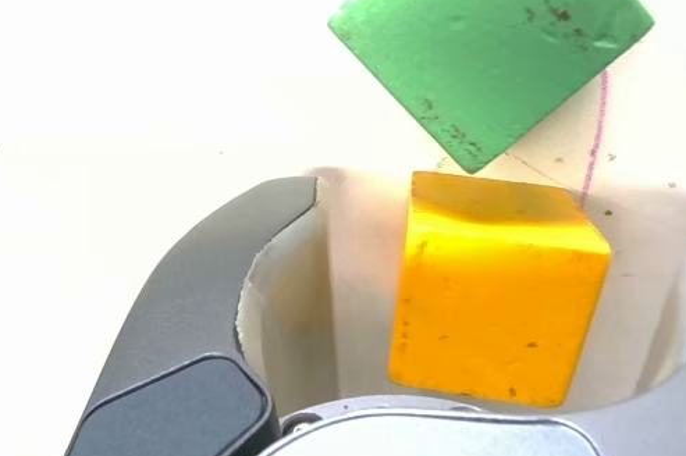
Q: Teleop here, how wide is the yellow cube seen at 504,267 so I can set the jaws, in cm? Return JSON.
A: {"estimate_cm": 4.0}
